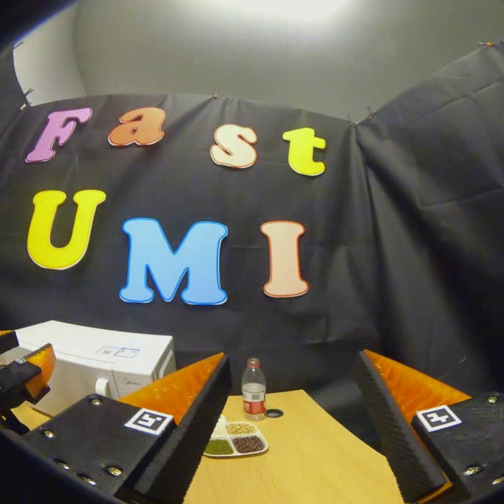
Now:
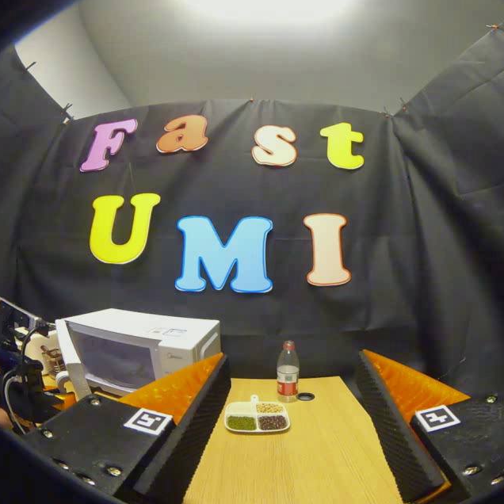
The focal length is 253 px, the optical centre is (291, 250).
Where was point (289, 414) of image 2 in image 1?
[263, 433]
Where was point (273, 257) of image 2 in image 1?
[227, 267]
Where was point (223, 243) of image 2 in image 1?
[174, 249]
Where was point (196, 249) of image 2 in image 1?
[144, 255]
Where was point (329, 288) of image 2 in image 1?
[286, 299]
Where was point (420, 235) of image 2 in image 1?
[379, 246]
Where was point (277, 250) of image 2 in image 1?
[232, 259]
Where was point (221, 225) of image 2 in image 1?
[171, 229]
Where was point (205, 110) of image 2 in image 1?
[165, 103]
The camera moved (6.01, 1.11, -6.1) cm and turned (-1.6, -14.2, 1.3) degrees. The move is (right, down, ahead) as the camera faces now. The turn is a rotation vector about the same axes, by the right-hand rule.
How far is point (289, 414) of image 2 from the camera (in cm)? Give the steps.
Same point in image 1: (263, 433)
Lens distortion: too large to triangulate
Depth by eye ≈ 53.3 cm
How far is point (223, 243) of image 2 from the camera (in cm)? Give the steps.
Same point in image 1: (174, 249)
Lens distortion: too large to triangulate
Depth by eye ≈ 87.6 cm
